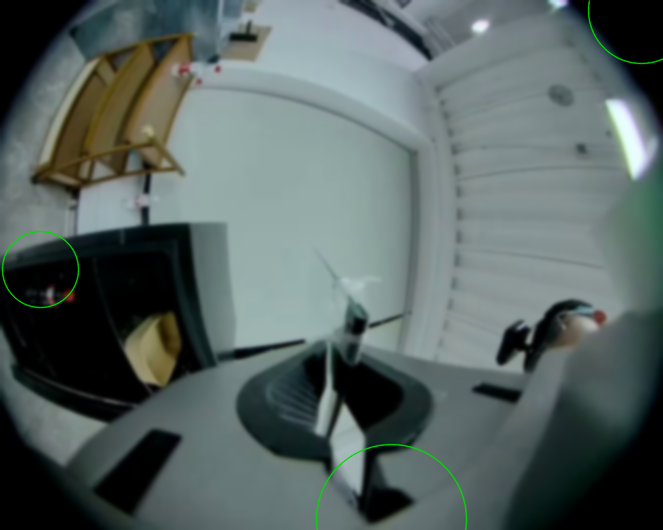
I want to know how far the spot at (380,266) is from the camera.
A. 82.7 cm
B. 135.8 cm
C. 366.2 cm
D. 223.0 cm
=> B
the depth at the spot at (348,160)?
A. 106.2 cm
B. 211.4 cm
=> A
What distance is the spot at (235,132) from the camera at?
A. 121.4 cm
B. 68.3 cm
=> B
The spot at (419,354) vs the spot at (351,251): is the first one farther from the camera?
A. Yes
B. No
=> A
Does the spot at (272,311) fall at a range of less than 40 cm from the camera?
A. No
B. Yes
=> A
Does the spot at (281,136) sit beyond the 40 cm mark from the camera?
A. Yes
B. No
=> A
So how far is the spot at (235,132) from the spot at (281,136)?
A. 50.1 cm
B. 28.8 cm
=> B
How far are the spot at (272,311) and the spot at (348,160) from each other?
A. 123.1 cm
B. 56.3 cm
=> A
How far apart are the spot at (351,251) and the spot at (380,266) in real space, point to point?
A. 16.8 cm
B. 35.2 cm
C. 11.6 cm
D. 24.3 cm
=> B
